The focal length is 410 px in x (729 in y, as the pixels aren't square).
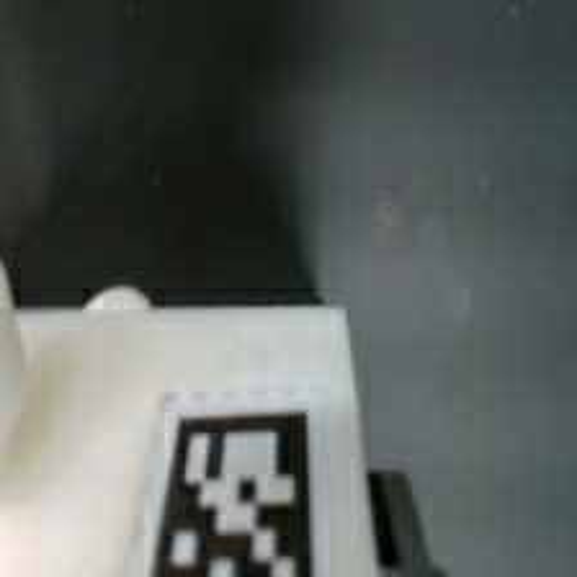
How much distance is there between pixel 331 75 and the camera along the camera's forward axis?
0.373ft

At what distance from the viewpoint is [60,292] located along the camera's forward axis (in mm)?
133

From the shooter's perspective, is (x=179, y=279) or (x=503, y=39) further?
(x=179, y=279)

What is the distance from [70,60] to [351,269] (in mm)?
88

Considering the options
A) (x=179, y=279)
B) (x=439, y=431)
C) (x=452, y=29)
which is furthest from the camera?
(x=439, y=431)

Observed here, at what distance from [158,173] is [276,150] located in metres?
0.036

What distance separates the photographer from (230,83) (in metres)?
0.114

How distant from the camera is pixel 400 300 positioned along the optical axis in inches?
5.37

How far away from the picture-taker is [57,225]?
0.126m

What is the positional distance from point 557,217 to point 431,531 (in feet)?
0.283

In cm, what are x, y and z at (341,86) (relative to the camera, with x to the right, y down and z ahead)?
(1.4, -3.1, 11.5)

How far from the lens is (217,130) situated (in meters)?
0.118

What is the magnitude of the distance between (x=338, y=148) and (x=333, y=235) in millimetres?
16

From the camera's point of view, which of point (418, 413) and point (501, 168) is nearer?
point (501, 168)

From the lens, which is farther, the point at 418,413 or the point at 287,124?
the point at 418,413

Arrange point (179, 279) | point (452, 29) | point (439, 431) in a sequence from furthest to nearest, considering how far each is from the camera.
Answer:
point (439, 431)
point (179, 279)
point (452, 29)

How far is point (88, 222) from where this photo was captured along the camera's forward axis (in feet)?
0.413

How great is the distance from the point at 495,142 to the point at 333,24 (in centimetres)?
5.3

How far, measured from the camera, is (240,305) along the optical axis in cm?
13.5

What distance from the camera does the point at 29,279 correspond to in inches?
5.17

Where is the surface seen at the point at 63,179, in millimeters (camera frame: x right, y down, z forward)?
(-68, -18, 121)

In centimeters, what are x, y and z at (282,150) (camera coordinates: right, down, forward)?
(-0.3, -2.2, 12.0)

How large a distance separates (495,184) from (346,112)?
48 millimetres
